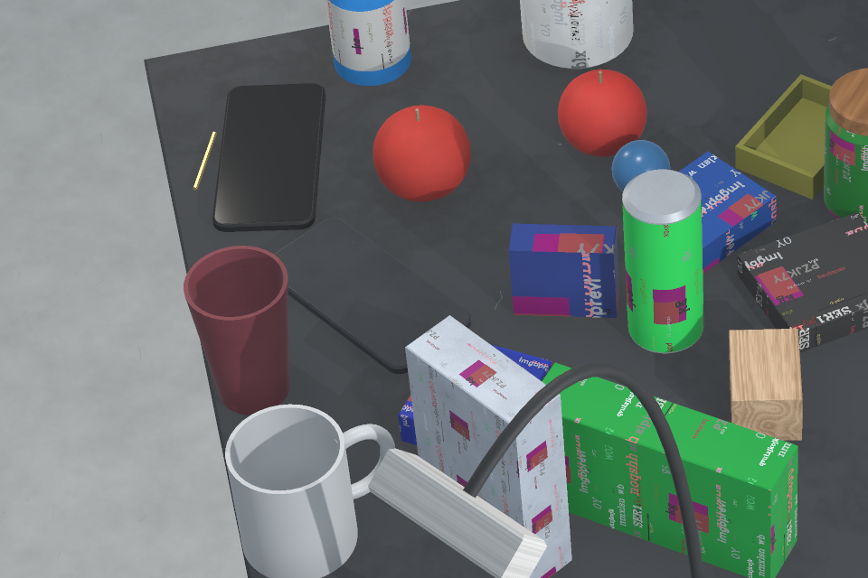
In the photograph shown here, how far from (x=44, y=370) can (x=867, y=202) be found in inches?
58.06

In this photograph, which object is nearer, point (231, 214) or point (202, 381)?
point (231, 214)

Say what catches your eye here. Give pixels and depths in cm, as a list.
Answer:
- can [664, 260]: 202.4 cm

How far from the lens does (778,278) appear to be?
2.11 m

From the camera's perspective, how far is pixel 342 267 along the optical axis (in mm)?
2168

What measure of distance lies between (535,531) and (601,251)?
246 mm

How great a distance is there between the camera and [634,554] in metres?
1.97

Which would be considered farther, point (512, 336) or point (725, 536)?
point (512, 336)

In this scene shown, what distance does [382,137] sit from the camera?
2.19 m

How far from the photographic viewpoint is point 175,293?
3473 mm

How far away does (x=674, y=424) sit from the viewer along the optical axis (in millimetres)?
1919

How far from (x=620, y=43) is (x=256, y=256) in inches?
15.93

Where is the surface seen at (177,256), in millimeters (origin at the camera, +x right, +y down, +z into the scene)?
(-300, -39, 3516)

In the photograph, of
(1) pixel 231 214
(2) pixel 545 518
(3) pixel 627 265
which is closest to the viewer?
(2) pixel 545 518

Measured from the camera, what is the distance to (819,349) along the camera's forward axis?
2086 mm

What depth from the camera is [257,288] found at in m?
2.07

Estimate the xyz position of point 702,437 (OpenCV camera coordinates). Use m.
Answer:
(0.171, 0.095, 1.909)

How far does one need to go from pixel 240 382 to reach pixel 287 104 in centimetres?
31.9
